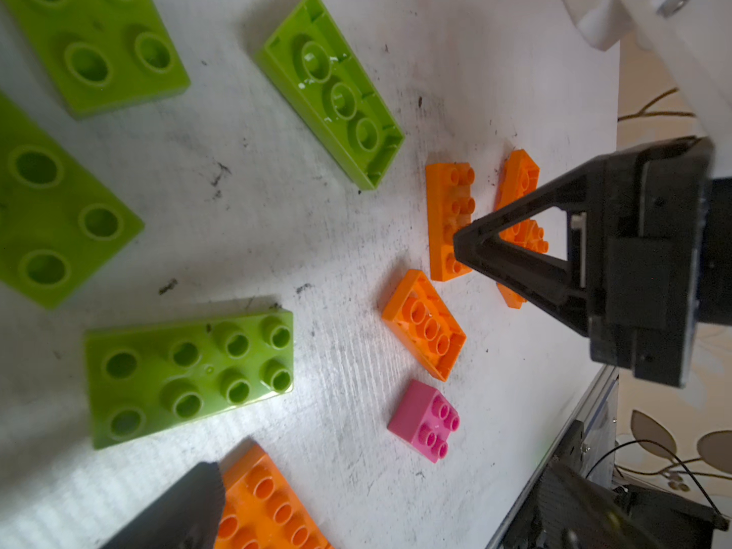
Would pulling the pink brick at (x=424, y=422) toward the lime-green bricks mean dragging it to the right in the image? no
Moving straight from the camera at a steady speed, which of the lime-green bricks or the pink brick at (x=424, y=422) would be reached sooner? the lime-green bricks
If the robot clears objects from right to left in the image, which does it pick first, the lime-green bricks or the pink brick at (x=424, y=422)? the pink brick
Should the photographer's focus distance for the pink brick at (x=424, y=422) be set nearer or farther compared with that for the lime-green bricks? farther
